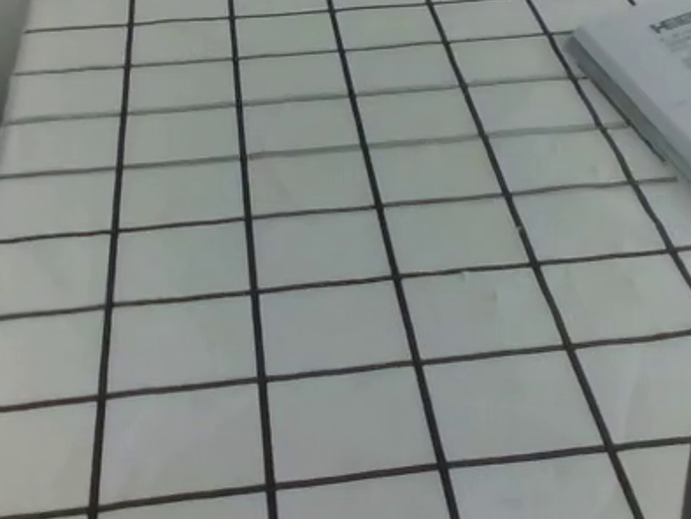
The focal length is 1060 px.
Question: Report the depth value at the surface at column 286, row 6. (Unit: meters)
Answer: 0.539 m

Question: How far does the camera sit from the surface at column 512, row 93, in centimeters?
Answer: 46.9 cm

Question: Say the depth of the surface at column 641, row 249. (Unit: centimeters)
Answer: 38.4 cm

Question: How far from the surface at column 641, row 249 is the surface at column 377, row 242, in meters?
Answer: 0.095 m

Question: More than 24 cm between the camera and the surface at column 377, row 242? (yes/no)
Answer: yes

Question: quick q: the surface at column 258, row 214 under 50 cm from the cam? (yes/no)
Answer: yes

